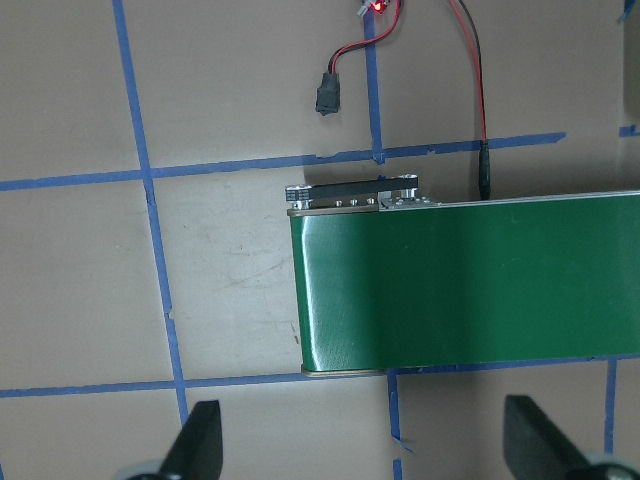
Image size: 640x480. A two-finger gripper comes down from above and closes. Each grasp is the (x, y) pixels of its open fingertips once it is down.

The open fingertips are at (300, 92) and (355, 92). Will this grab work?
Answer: Yes

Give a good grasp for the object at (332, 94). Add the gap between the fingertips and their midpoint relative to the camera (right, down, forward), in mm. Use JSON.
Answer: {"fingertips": [[307, 92], [349, 93]], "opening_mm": 41, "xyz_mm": [5, -145, 453]}

